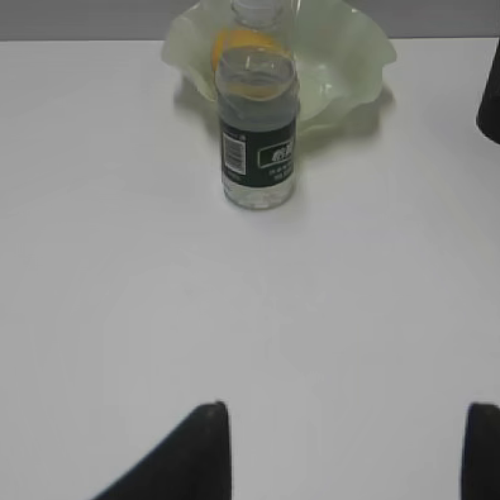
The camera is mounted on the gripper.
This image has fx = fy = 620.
In the direction the gripper is pointing, how far off is the bottle seen at column 257, row 75? Tell me briefly.
Close to 0.352 metres.
Where's the bottle seen at column 257, row 75 relative to the claw, left or right? Tell me briefly.
My answer: left.
up or down in the picture so the gripper points at the bottle seen at column 257, row 75
Tell me briefly.
Nudge it up.
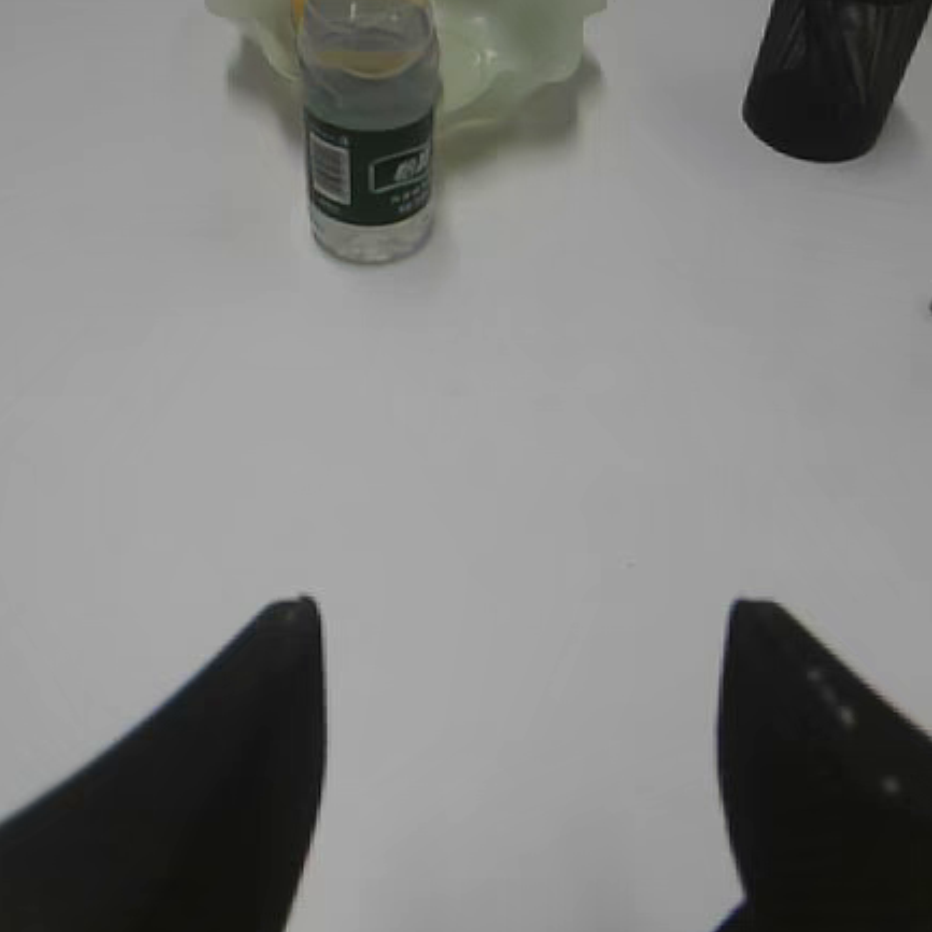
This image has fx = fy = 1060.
In the direction the gripper is pointing, how far off is the bottle seen at column 364, row 33? Tell me briefly.
Close to 0.352 metres.
Where's the bottle seen at column 364, row 33 relative to the claw, left or right? Tell me briefly.
My answer: left.
up or down in the picture so the gripper points at the bottle seen at column 364, row 33
Tell me briefly.
Nudge it up.
